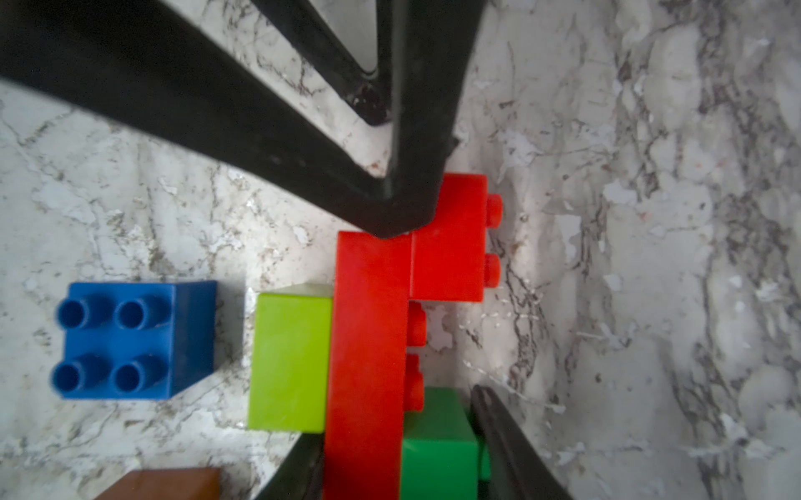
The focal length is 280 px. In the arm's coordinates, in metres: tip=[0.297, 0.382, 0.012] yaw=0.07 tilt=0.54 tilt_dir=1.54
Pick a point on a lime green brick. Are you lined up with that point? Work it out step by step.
Lime green brick: at (301, 394)
Where the gripper would land: (404, 408)
Gap right in the picture ≈ -0.028 m
Gap up in the picture ≈ 0.014 m
Picture right, in the arm's axes = (cos(yaw), sin(yaw)) = (cos(0.07), sin(0.07)) = (0.998, 0.070)
Picture up, in the arm's axes = (-sin(yaw), cos(yaw)) = (-0.070, 0.998)
Move = gap right × picture right + gap up × picture up = -0.028 × (0.998, 0.070) + 0.014 × (-0.070, 0.998) = (-0.029, 0.012) m
New position = tip + move = (0.297, 0.382) + (-0.029, 0.012) = (0.268, 0.394) m
Distance to move = √((-0.029)² + 0.012²) = 0.031 m
Lined up (within 0.02 m)? 0.031 ≥ 0.02, so no
